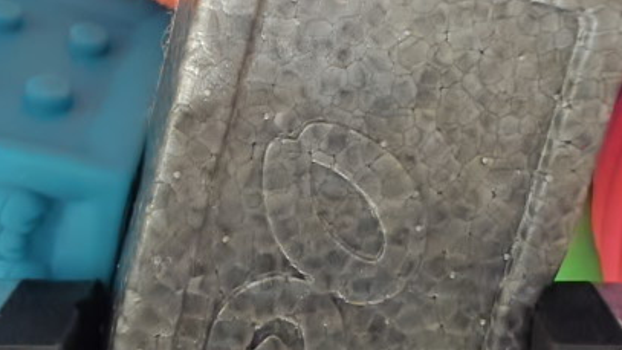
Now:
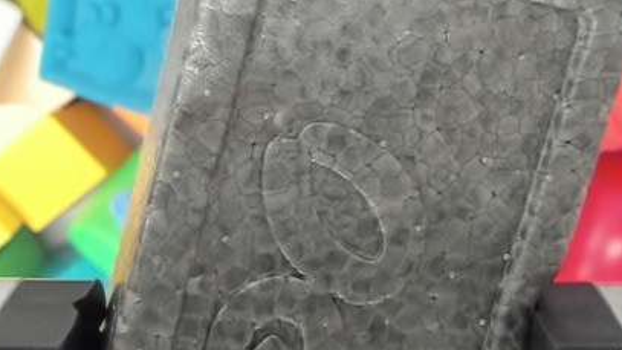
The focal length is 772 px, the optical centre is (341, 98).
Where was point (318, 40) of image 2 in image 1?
moved
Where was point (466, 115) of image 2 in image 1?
moved
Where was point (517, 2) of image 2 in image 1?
moved
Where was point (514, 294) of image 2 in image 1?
moved
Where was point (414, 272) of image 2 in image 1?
moved
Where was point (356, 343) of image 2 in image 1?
moved
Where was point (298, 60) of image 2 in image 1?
moved
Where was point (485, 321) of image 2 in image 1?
moved
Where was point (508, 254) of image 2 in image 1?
moved
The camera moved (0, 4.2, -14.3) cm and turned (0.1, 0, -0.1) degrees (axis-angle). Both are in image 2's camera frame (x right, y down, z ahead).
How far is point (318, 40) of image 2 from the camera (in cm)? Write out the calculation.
In image 1: it moved, so can't triangulate
Estimated depth ≈ 9.7 cm
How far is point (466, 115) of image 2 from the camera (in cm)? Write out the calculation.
In image 1: it moved, so can't triangulate
Estimated depth ≈ 10.3 cm
